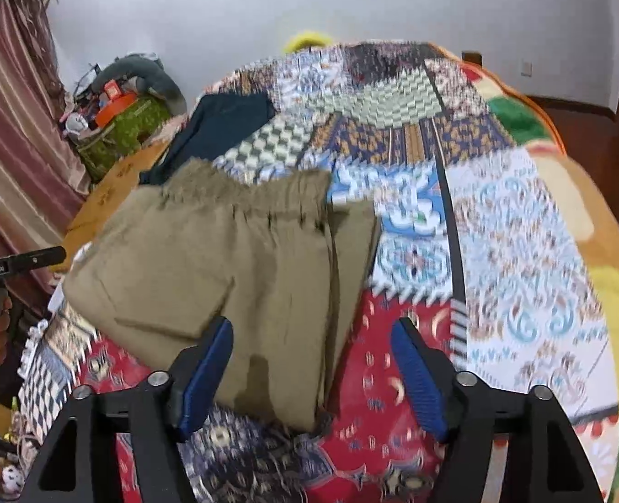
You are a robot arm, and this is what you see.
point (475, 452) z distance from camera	0.044 m
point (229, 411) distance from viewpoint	0.134 m
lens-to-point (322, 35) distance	1.169 m
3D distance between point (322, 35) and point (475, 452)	1.631 m
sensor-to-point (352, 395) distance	0.146 m
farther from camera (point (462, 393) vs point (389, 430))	point (389, 430)
